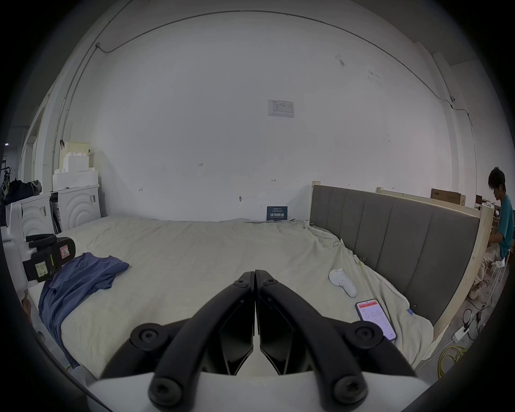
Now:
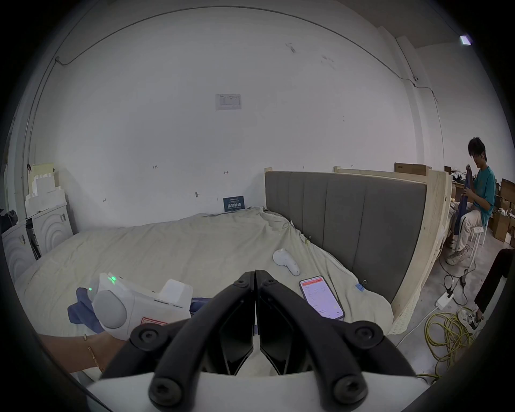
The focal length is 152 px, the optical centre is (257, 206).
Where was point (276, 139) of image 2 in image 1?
[326, 153]
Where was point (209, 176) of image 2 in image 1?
[255, 182]
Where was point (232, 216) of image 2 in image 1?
[277, 226]
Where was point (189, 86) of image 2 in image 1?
[242, 88]
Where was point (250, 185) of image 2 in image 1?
[296, 196]
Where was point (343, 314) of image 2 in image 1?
[395, 336]
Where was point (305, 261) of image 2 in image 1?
[360, 283]
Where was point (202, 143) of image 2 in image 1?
[252, 147]
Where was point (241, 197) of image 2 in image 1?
[285, 208]
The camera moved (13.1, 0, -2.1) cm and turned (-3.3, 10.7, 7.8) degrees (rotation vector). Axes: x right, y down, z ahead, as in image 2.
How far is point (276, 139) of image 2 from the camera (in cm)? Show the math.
Same point in image 1: (326, 153)
Lens distortion: too large to triangulate
Depth by eye ≈ 127.9 cm
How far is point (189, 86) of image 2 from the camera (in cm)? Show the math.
Same point in image 1: (242, 88)
Lens distortion: too large to triangulate
Depth by eye ≈ 97.4 cm
